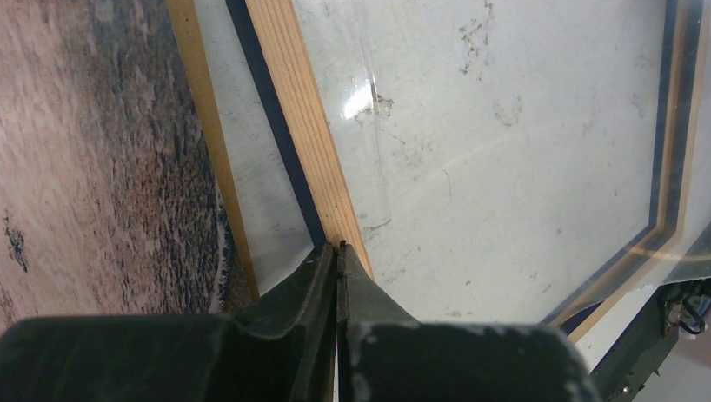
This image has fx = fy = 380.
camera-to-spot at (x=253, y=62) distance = 0.13 m
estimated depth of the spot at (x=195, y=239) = 0.13 m
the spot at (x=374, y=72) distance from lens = 0.16 m
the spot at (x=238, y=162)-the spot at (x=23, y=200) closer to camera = the spot at (x=23, y=200)
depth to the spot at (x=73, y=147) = 0.11 m
